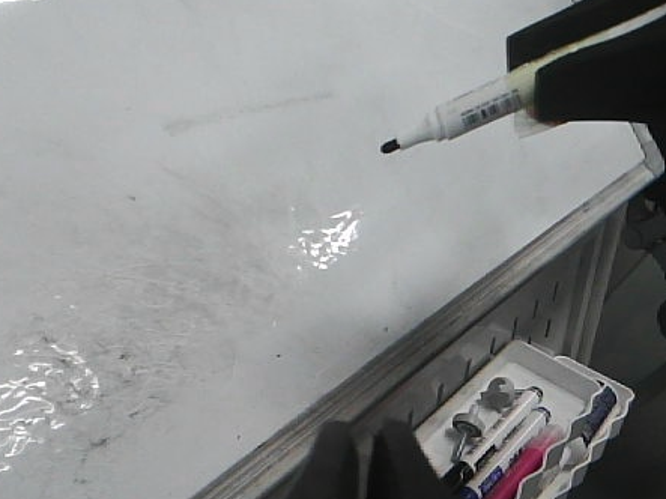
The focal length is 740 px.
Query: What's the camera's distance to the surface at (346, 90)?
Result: Estimated at 42.8cm.
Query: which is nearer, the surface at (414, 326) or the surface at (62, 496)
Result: The surface at (62, 496) is the nearer one.
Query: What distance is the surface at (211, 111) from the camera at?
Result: Roughly 36.4cm.
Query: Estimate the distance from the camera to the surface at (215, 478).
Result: 31.3cm or so.
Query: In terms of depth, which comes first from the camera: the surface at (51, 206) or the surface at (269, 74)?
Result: The surface at (51, 206) sits closer.
